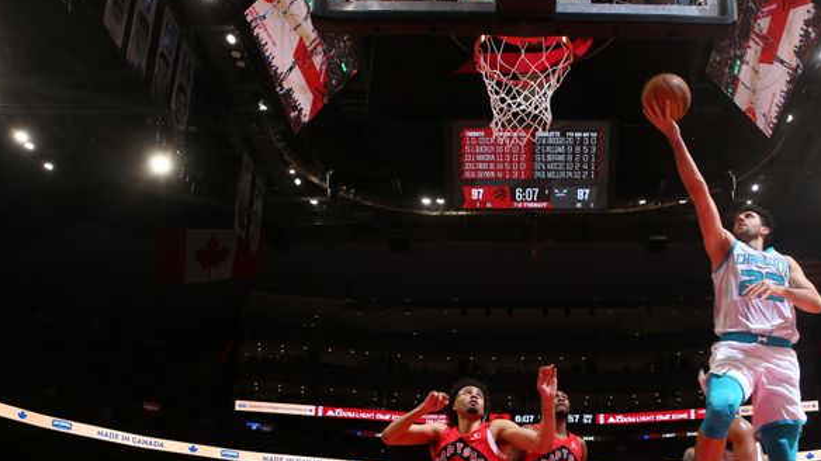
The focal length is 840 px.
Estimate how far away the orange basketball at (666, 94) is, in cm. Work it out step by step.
Endpoints: (641, 97), (691, 97)
Physical span ≈ 29.4 cm
Apparent span = 691 − 641 = 50 px
Distance = focal length × physical span / apparent span = 840 × 29.4 / 50 = 493.9 cm
